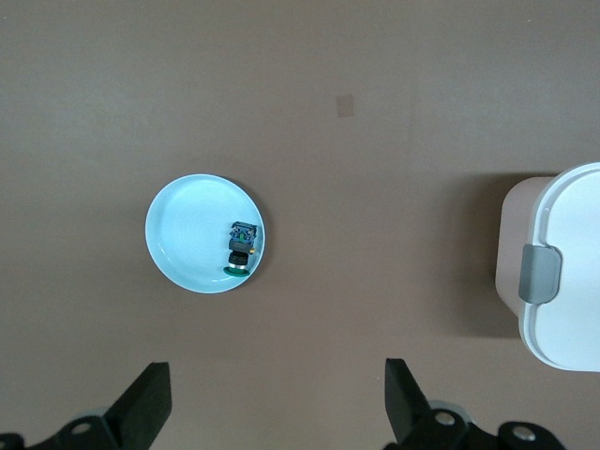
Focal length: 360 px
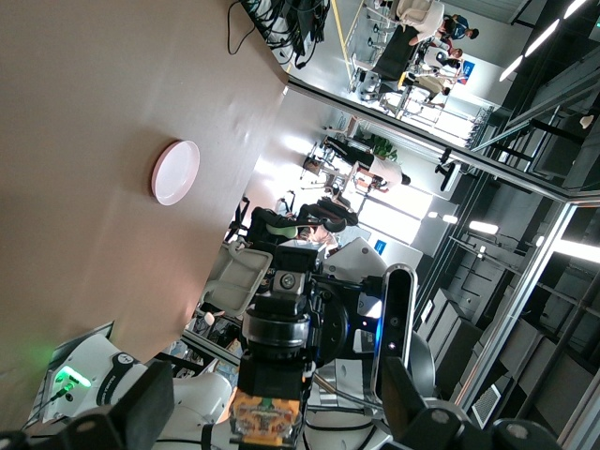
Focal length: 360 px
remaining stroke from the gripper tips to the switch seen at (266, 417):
90 mm
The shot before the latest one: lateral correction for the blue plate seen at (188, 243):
170 mm to the left
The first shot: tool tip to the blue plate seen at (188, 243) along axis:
406 mm
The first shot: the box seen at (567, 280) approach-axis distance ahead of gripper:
222 mm
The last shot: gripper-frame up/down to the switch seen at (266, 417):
82 mm down
